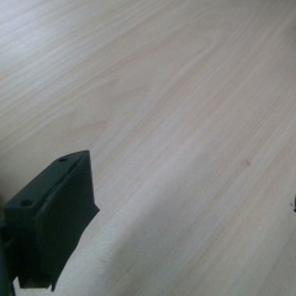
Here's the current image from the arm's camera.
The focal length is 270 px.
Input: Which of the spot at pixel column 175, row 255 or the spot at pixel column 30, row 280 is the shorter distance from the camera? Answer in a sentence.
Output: In this photo, of the spot at pixel column 175, row 255 and the spot at pixel column 30, row 280, the one closer to the camera is the spot at pixel column 30, row 280.
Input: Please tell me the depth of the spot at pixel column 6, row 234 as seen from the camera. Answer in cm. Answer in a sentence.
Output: From where the picture was taken, the spot at pixel column 6, row 234 is about 6.7 cm away.
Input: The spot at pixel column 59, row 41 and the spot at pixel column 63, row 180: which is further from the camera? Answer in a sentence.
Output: In this photo, of the spot at pixel column 59, row 41 and the spot at pixel column 63, row 180, the more distant one is the spot at pixel column 59, row 41.
